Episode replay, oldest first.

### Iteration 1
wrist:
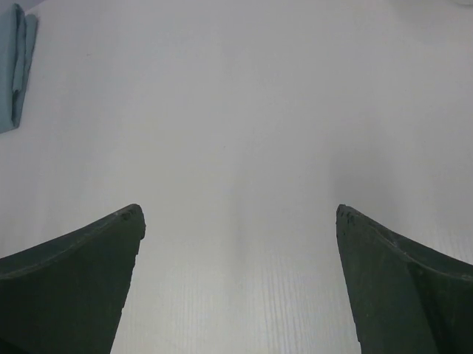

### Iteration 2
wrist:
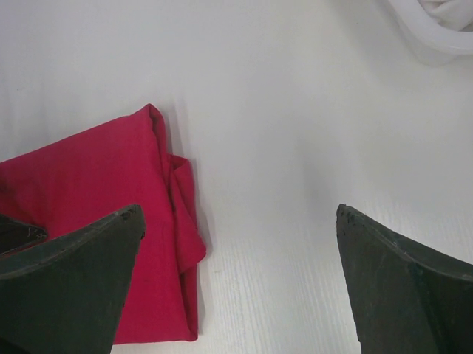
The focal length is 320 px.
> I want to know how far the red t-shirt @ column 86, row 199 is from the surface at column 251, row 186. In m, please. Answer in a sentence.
Going straight from the red t-shirt @ column 86, row 199 to the surface at column 251, row 186 covers 0.194 metres.
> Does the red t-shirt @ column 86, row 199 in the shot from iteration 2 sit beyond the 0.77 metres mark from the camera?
no
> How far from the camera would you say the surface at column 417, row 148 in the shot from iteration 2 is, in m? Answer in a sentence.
Along the camera's viewing axis, the surface at column 417, row 148 in the shot from iteration 2 is 0.280 metres out.
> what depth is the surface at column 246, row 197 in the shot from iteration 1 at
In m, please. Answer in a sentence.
The z-distance from the camera to the surface at column 246, row 197 in the shot from iteration 1 is 0.315 metres.
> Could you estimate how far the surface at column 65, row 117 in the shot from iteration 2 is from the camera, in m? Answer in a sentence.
From the lens, the surface at column 65, row 117 in the shot from iteration 2 is about 0.412 metres away.
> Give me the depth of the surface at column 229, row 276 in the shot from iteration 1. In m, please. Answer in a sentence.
The surface at column 229, row 276 in the shot from iteration 1 has a depth from the camera of 0.303 metres.
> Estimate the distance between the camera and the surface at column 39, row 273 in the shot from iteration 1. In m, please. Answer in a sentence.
Looking through the camera, the surface at column 39, row 273 in the shot from iteration 1 is about 0.080 metres away.
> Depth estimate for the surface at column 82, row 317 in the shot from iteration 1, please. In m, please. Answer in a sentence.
The distance between the camera and the surface at column 82, row 317 in the shot from iteration 1 comes out to 0.099 metres.
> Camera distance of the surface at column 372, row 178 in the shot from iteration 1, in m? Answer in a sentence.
The distance from the camera to the surface at column 372, row 178 in the shot from iteration 1 is 0.266 metres.
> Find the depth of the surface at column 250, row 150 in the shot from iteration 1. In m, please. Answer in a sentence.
From the lens, the surface at column 250, row 150 in the shot from iteration 1 is about 0.327 metres away.
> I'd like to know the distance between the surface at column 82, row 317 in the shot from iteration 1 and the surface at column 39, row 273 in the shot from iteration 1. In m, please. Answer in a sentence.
The 3D distance between the surface at column 82, row 317 in the shot from iteration 1 and the surface at column 39, row 273 in the shot from iteration 1 comes to 0.027 metres.
